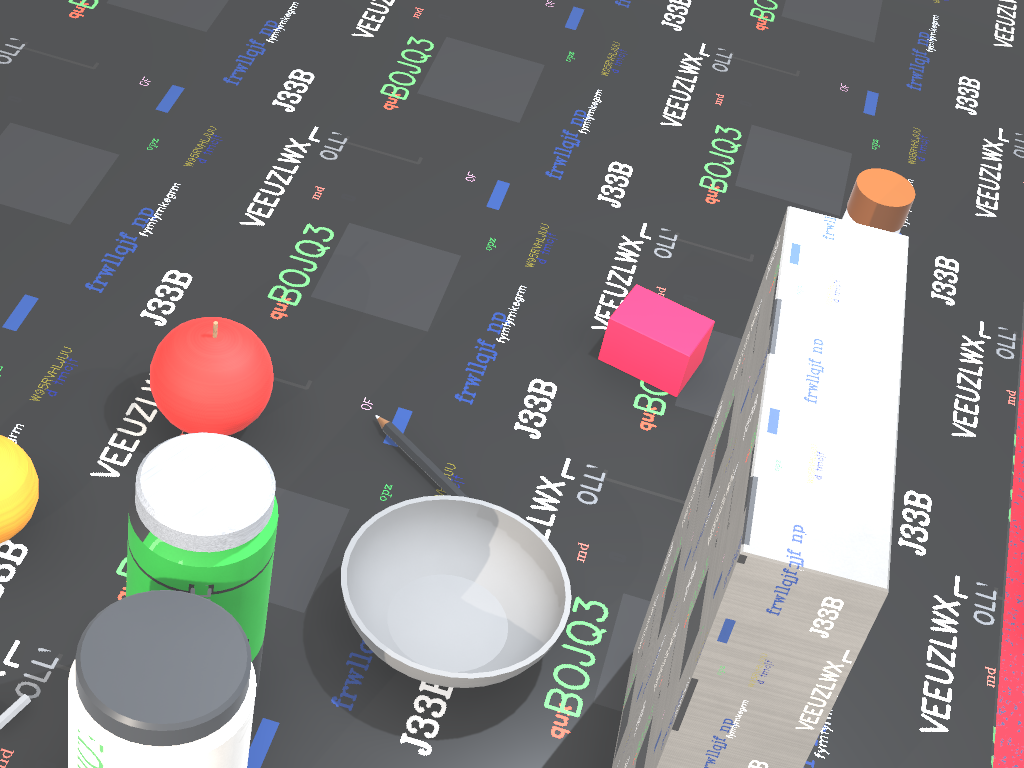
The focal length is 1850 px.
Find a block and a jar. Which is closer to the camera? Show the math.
Block: pixel (656, 340), depth ≈ 110.4 cm
Jar: pixel (161, 686), depth ≈ 76.1 cm
Comparison: 76.1 < 110.4
Closer: jar
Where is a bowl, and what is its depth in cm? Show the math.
Location: (455, 590)
Edges: (342, 591), (570, 591)
Span in pixels = 570 - 342 = 228 px
Real span ≈ 11.8 cm
Distance from the camera = focal length * real span / span in pixels = 1850 * 11.8 / 228 = 95.7 cm
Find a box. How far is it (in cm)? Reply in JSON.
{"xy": [780, 516], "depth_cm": 63.9}
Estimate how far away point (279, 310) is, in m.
1.120
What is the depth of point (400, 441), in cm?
105.1
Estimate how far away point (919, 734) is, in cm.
97.2
